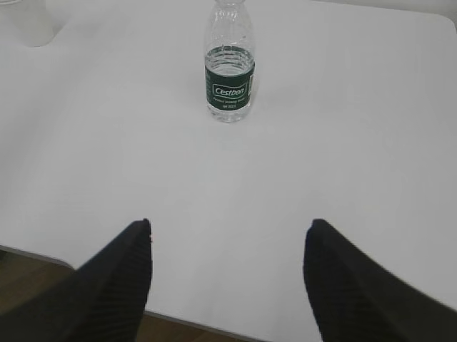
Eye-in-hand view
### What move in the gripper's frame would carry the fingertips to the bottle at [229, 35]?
Right 0.9 centimeters / up 3.7 centimeters / forward 30.3 centimeters

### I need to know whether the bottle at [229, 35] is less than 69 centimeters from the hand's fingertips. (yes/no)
Yes

